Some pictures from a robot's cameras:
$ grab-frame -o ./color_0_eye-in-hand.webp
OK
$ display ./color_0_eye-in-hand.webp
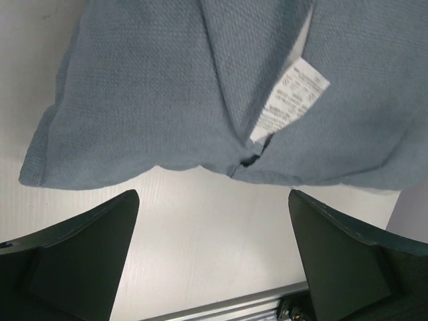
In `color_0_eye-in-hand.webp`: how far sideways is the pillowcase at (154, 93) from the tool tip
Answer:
Left 4.4 centimeters.
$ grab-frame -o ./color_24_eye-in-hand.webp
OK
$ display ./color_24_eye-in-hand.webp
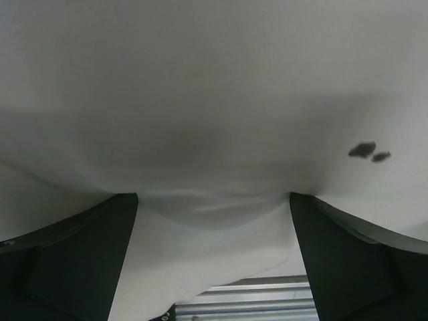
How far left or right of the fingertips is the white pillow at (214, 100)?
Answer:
Right 0.1 centimeters.
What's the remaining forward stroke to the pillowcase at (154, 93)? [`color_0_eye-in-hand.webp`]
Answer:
Around 8.3 centimeters.
